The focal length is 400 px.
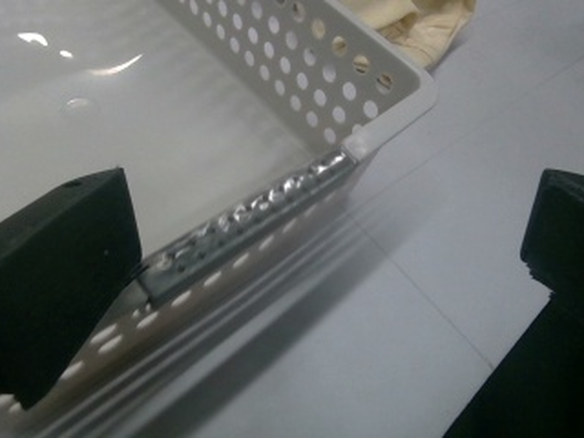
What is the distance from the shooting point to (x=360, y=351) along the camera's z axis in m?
0.185

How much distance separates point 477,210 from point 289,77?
0.142 meters

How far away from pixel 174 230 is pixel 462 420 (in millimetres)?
162

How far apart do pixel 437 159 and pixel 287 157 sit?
103 millimetres

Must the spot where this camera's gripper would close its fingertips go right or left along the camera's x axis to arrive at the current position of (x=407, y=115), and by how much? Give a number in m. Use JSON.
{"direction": "right", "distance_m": 0.037}

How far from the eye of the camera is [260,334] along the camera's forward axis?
181 mm

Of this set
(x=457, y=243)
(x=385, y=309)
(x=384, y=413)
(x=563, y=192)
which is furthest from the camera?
(x=457, y=243)

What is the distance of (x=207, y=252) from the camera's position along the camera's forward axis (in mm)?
105

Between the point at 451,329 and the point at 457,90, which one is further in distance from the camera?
the point at 457,90

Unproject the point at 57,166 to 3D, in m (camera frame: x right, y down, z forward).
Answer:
(-0.122, -0.027, 0.208)

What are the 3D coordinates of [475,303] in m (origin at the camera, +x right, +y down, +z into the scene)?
(0.099, 0.046, 0.210)

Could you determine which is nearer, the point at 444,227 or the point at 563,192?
the point at 563,192

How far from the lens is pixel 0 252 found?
5.9 centimetres

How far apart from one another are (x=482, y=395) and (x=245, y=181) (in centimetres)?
16.1

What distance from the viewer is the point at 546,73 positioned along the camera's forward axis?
0.353m

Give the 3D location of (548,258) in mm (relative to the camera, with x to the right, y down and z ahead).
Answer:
(53, 8, 80)

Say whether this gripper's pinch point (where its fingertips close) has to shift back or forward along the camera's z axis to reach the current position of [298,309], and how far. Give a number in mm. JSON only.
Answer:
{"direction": "forward", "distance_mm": 83}

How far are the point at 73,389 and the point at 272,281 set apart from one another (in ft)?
0.303

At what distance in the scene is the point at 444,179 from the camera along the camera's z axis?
0.255 m

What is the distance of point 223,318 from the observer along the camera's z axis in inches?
7.16

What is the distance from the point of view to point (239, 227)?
0.366 ft

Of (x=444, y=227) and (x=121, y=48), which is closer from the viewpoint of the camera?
(x=444, y=227)

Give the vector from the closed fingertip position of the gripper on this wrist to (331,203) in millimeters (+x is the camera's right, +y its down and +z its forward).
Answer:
(13, -4, 101)

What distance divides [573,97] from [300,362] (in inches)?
13.46

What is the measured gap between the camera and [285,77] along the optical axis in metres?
0.230

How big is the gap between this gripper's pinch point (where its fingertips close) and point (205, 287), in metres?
0.083

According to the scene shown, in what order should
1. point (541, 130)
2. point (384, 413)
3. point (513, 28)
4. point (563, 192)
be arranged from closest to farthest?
point (563, 192), point (384, 413), point (541, 130), point (513, 28)
